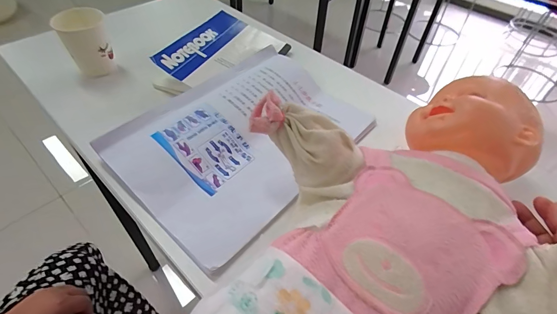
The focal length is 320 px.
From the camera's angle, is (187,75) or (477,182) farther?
(187,75)

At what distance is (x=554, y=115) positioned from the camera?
1.811 meters

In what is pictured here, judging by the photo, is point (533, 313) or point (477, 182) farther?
point (477, 182)

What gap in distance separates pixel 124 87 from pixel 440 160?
1.460ft

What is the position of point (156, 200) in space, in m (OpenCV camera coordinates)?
(-0.129, 0.046, 0.333)

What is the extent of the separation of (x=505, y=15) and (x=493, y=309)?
2740 mm

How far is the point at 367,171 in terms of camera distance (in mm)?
296

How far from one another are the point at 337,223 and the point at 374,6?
8.901ft

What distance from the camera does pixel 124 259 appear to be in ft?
3.926

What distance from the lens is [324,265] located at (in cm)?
22.9

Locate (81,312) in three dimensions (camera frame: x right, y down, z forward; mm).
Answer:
(-294, 232, 473)

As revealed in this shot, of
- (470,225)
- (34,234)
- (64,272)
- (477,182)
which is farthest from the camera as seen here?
(34,234)

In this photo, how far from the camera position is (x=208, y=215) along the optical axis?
33.1 cm

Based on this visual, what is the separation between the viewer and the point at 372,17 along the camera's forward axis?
2339 mm

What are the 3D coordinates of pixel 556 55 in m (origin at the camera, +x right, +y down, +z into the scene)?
(1.919, -0.701, 2.192)

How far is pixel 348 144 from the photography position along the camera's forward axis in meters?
0.310

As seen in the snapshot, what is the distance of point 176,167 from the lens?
1.167ft

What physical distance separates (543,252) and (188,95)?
1.306ft

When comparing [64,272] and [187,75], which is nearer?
[187,75]

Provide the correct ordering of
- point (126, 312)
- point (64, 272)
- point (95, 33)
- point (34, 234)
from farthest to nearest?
point (34, 234), point (126, 312), point (64, 272), point (95, 33)

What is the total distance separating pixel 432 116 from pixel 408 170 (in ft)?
0.227

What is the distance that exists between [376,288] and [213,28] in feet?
1.537

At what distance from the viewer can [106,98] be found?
18.74 inches
